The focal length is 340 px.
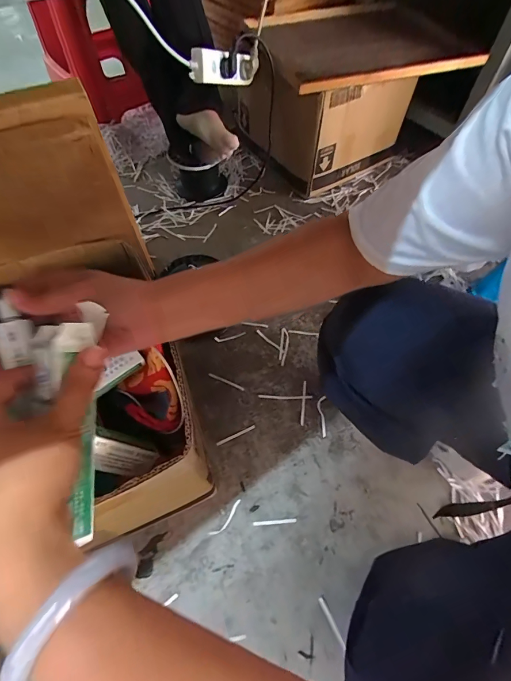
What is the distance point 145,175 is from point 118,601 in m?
1.160

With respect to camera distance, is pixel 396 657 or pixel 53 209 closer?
pixel 396 657

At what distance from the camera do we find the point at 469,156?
0.232 m

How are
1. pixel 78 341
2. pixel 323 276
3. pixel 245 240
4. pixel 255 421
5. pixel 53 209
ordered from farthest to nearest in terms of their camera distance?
pixel 245 240 → pixel 255 421 → pixel 53 209 → pixel 323 276 → pixel 78 341

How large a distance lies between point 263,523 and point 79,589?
484mm

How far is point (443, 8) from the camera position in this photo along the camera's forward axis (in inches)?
40.98

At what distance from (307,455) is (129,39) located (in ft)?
2.949

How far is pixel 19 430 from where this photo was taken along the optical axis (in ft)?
0.635

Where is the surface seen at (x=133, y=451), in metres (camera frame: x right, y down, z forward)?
(-0.141, 0.129, 0.398)

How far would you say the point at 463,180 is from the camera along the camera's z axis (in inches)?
9.39

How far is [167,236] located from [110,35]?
1101mm

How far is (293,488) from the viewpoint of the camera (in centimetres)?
60.3

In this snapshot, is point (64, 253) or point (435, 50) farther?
point (435, 50)

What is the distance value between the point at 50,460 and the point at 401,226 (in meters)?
0.294

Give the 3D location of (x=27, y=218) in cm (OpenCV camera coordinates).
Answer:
(-28.0, -15.0, 42.1)

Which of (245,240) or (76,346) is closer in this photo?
(76,346)

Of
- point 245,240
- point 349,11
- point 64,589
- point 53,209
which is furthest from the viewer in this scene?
point 349,11

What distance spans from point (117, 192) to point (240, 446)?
464mm

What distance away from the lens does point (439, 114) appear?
3.456ft

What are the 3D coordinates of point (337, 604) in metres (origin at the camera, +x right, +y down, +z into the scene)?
(0.123, 0.395, 0.513)

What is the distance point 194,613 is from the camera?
1.683 feet

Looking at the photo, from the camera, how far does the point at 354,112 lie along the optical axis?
882 millimetres

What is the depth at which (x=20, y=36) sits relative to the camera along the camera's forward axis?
1746mm
